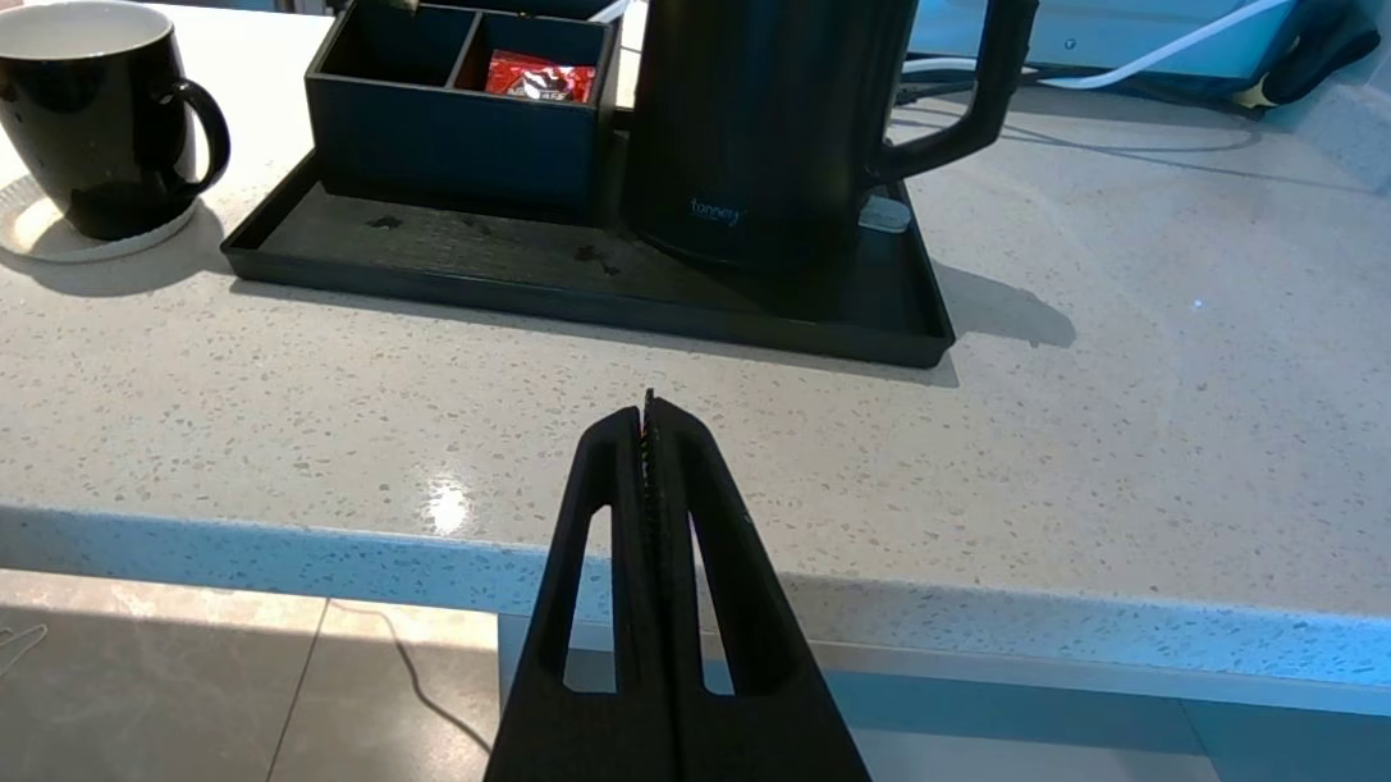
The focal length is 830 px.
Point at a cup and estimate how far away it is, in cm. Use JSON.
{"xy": [92, 97], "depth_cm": 37.5}
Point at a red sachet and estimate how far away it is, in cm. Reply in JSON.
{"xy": [558, 81], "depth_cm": 46.6}
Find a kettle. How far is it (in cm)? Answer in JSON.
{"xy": [758, 161], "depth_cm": 39.7}
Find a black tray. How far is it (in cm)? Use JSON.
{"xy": [826, 302], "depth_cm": 39.5}
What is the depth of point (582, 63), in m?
0.48
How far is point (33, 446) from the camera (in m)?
0.29
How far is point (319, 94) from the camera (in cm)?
42.9
